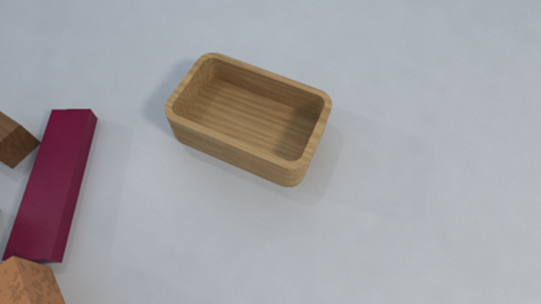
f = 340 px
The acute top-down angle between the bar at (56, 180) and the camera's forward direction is 6°.
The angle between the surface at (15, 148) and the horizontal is 90°.
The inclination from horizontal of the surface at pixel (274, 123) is 0°.
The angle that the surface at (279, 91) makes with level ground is 90°.
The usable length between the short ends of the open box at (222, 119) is 0.108 m.
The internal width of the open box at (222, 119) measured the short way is 0.064 m.
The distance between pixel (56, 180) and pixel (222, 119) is 0.134 m.
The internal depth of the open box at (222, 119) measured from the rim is 0.029 m.
